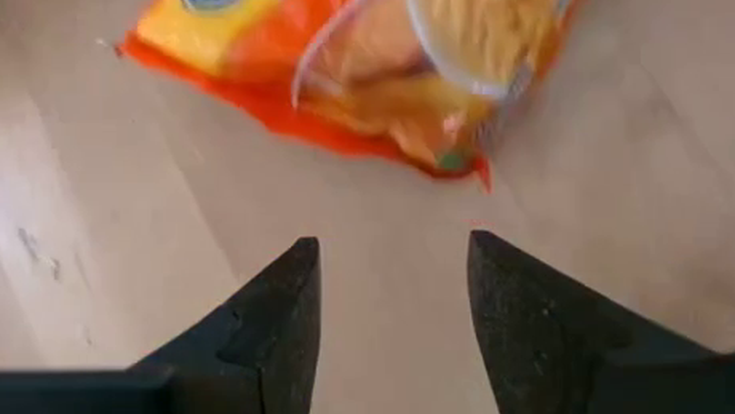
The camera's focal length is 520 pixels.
- Where along the depth axis is the surface at (x=67, y=167), counting from the camera?
- 204 mm.
- The surface at (x=560, y=235) — depth?
- 155 mm.
- Camera distance of the surface at (x=373, y=237)?
- 170 mm.
- How far into the scene is the surface at (x=374, y=53), counting from the camera?
- 127 mm.
- At what distance from the camera does the surface at (x=732, y=363) appear?
- 44 mm.
